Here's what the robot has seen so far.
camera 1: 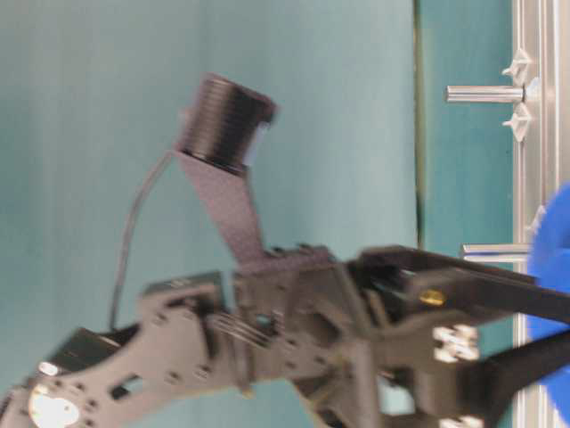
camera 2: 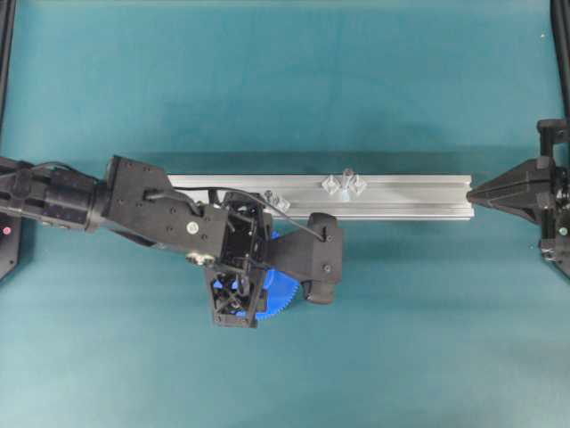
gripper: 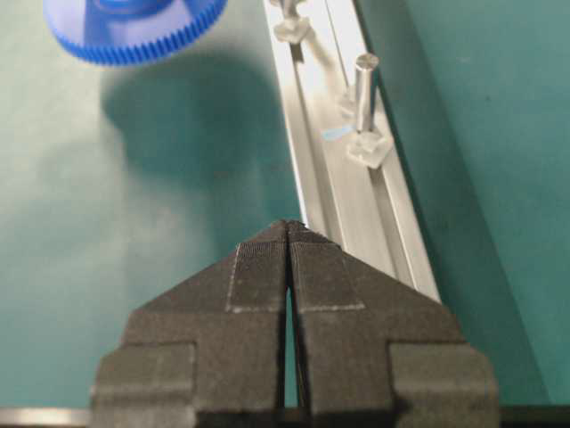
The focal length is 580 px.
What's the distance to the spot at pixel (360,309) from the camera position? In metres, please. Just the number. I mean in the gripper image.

0.095

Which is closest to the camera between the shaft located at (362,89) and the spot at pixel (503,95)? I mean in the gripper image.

shaft located at (362,89)

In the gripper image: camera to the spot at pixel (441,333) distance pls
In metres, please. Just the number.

0.085

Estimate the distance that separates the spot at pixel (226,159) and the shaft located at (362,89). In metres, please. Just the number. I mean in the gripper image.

0.107

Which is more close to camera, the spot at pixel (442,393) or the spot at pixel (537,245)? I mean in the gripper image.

spot at pixel (442,393)

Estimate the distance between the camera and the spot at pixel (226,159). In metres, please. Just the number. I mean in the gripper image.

0.370

